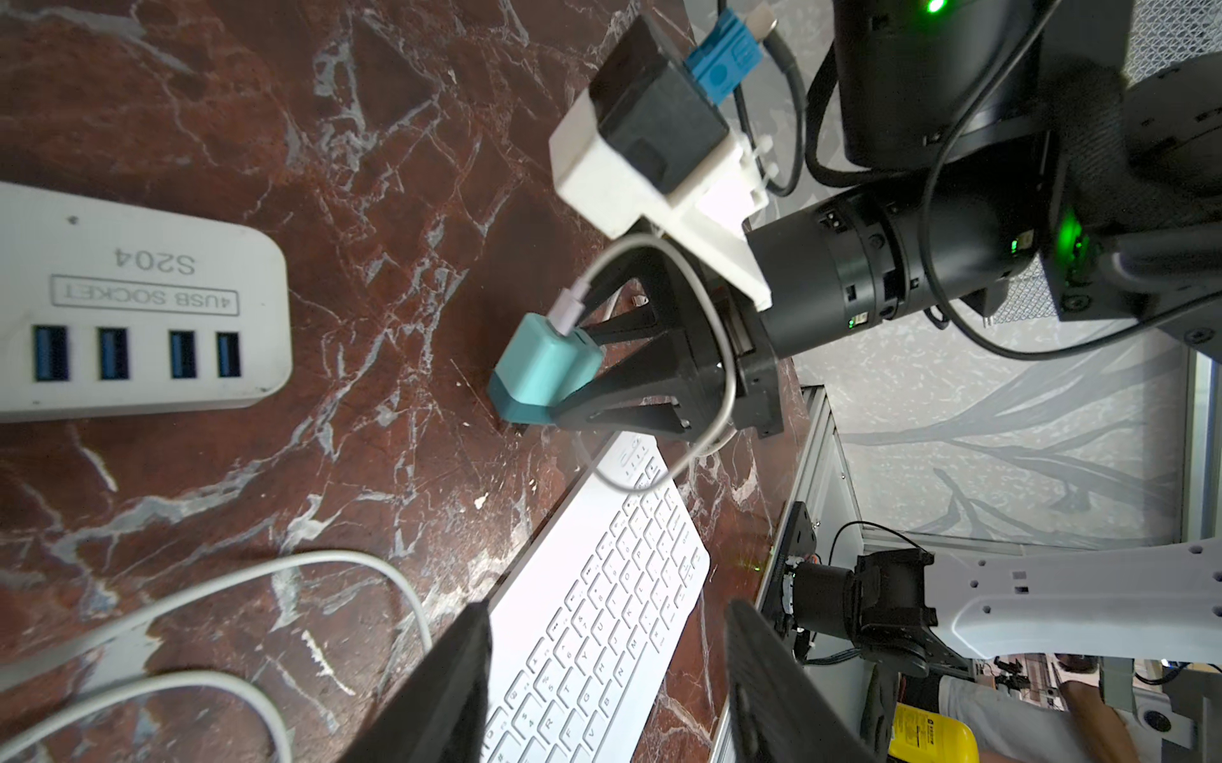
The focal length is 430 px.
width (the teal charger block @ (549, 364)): 3.6 cm
